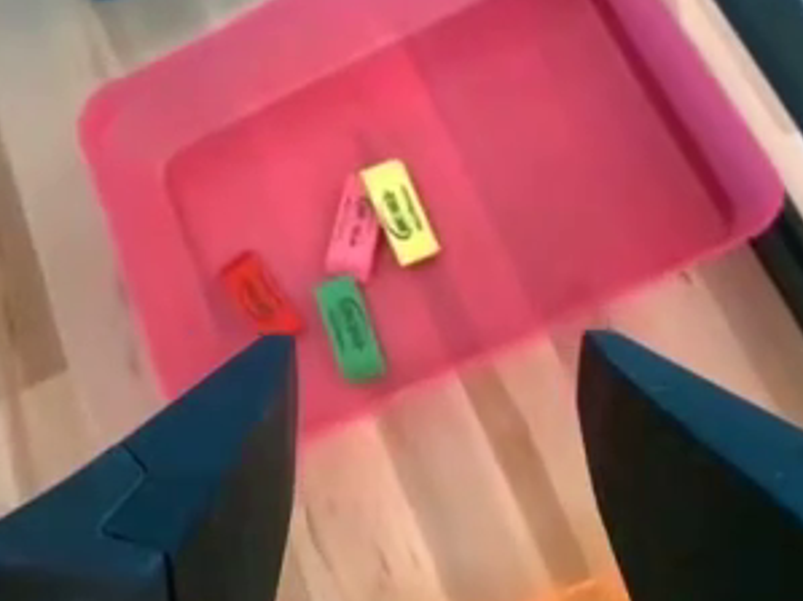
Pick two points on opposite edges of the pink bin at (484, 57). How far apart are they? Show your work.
Real span ≈ 25.8 cm
Edges: (132, 307), (682, 33)
Span in pixels = √((682 − 132)² + (307 − 33)²) = 614 px
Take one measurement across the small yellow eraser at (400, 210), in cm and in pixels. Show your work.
Real span ≈ 4.8 cm
Edges: (381, 165), (421, 259)
Span in pixels = √((421 − 381)² + (259 − 165)²) = 102 px
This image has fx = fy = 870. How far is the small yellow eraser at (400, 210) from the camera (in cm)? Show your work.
Distance = focal length × real span ÷ span in pixels = 870 × 4.8 ÷ 102 = 40.9 cm
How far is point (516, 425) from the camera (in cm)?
38.6
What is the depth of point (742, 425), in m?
0.079
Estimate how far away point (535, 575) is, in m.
0.368
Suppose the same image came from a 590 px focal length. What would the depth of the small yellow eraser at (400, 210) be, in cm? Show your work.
Distance = focal length × real span ÷ span in pixels = 590 × 4.8 ÷ 102 = 27.8 cm
